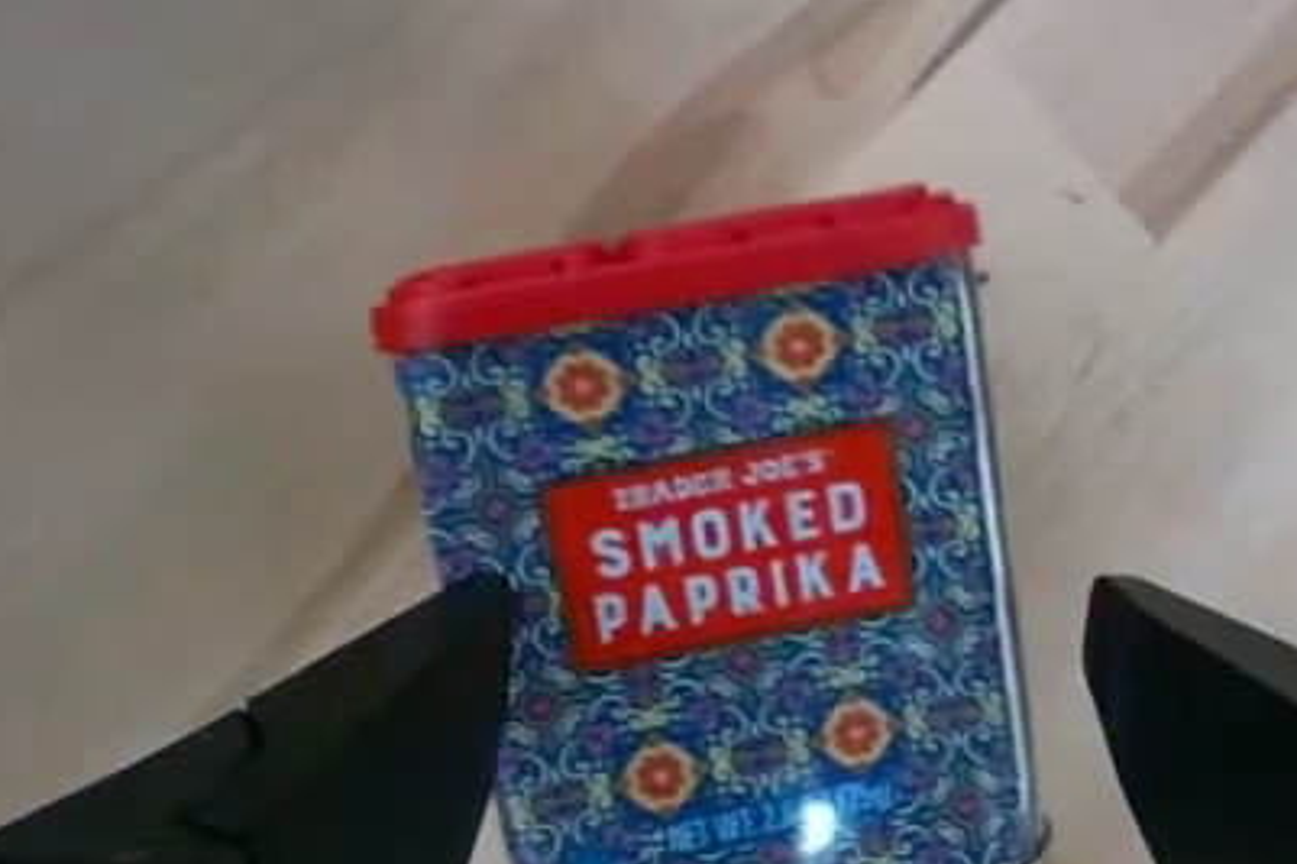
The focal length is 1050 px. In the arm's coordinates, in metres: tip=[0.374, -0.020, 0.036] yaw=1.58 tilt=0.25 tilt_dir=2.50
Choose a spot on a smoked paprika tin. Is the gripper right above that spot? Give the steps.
Smoked paprika tin: pixel (700, 425)
Spot straight below the gripper: (800, 604)
Offset right in the picture ~ -0.011 m
Offset up in the picture ~ 0.020 m
Picture right, in the arm's axes = (cos(yaw), sin(yaw)) = (cos(1.58), sin(1.58)) = (-0.009, 1.000)
Picture up, in the arm's axes = (-sin(yaw), cos(yaw)) = (-1.000, -0.009)
Move = offset right * picture right + offset up * picture up = -0.011 * (-0.009, 1.000) + 0.020 * (-1.000, -0.009) = (-0.020, -0.011) m
Target = tip + move = (0.374, -0.020) + (-0.020, -0.011) = (0.354, -0.031) m
Length of the move = sqrt((-0.020)**2 + (-0.011)**2) = 0.023 m
Lined up (within 0.02 m)? 0.023 >= 0.02, so no
